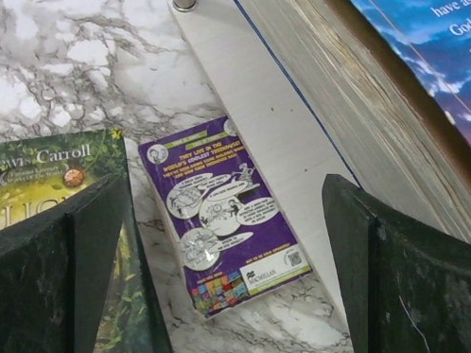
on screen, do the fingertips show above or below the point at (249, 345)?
above

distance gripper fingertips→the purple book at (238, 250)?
292 millimeters

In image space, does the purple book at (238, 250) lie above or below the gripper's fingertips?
below

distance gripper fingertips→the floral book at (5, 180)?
261 millimeters

